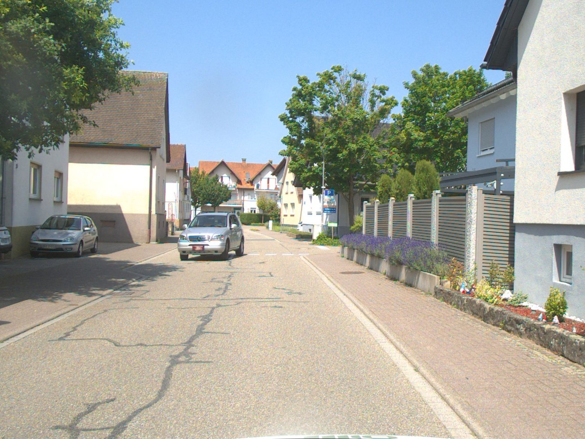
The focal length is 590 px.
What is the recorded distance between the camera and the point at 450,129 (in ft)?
142

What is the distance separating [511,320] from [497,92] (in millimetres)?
14324

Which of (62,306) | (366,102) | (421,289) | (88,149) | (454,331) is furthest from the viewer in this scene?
(366,102)

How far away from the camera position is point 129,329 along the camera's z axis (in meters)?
8.56

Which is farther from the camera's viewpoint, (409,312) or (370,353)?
(409,312)

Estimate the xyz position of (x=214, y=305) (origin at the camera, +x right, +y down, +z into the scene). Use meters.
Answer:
(-1.43, 1.51, 10.92)

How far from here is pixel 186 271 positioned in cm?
1792

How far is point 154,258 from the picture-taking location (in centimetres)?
2423

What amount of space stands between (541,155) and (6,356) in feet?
28.1

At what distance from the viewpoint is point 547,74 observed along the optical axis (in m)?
9.83

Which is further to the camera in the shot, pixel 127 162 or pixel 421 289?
pixel 127 162

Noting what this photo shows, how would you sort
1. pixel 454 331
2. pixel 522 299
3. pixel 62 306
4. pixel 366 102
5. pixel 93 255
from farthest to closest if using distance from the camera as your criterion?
pixel 366 102, pixel 93 255, pixel 62 306, pixel 522 299, pixel 454 331

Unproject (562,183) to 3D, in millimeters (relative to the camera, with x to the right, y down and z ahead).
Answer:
(4307, -554, 9217)

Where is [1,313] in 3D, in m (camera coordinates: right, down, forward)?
(-4.72, 1.45, 9.83)

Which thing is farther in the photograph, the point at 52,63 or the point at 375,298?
the point at 52,63

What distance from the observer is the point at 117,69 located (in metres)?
15.2

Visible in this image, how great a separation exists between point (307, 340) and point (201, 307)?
3504mm

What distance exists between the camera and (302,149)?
38.6 metres

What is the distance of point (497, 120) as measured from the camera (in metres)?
22.2

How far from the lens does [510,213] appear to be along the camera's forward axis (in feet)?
38.1

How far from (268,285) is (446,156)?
85.4 ft

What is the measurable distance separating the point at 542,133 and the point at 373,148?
24.9m

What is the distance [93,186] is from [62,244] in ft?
44.9
